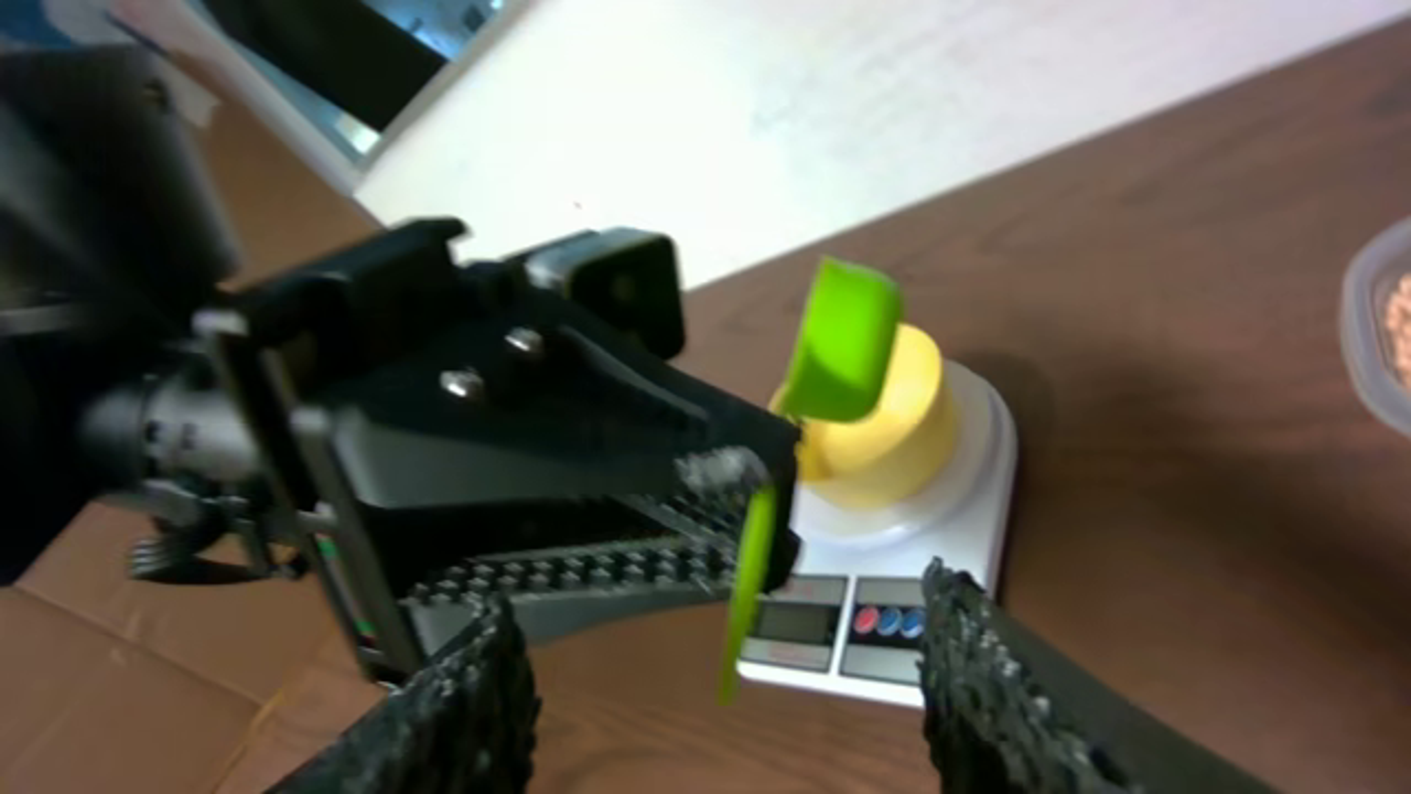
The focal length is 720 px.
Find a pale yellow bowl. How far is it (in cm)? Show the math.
Pixel: (869, 462)
Endpoints: (823, 495), (942, 377)
Span in pixels = sqrt((942 - 823)**2 + (495 - 377)**2) = 168 px
True span ~ 9.1 cm
Depth = focal length * true span / span in pixels = 720 * 9.1 / 168 = 39.0 cm
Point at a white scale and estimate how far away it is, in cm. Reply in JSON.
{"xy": [834, 640], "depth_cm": 39.6}
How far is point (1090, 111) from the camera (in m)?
0.58
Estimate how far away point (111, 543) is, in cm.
77.8
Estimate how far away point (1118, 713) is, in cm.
6.4
